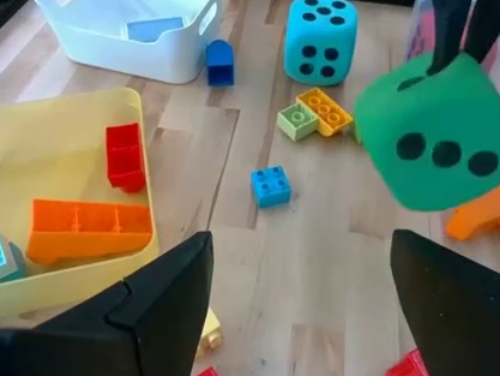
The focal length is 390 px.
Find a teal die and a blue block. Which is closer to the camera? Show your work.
Teal die: at (321, 28), depth ≈ 43.3 cm
Blue block: at (271, 186), depth ≈ 37.4 cm
Comparison: 37.4 < 43.3
Closer: blue block
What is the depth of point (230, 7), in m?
0.60
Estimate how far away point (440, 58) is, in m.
0.23
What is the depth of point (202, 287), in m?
0.09
